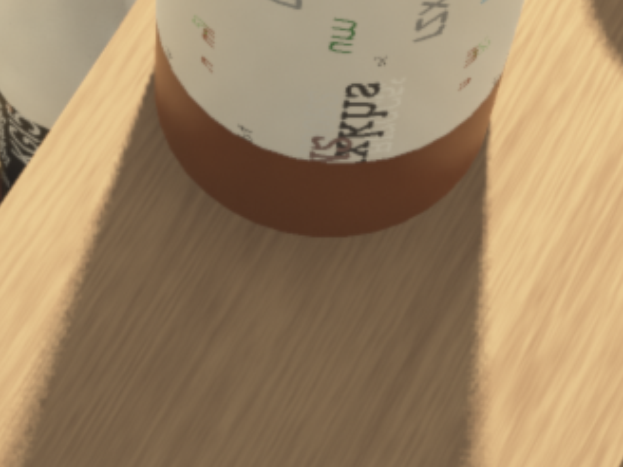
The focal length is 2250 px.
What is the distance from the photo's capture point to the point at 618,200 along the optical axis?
0.582m

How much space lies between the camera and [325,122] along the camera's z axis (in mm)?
518

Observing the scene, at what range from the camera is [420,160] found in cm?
54.6

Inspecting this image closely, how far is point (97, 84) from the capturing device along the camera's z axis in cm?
58.6

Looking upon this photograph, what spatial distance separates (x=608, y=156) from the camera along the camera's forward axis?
0.587 m
